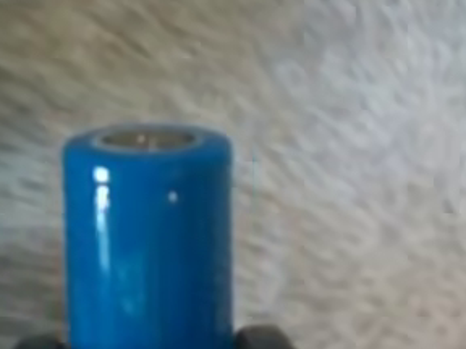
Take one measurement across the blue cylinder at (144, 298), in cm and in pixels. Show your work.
True size: about 1.4 cm
Edges: (68, 299), (231, 297)
Size in the image = sqrt((231 - 68)^2 + (299 - 297)^2) = 163 px
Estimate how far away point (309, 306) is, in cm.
15.2
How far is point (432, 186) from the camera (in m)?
0.147
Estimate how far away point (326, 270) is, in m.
0.151
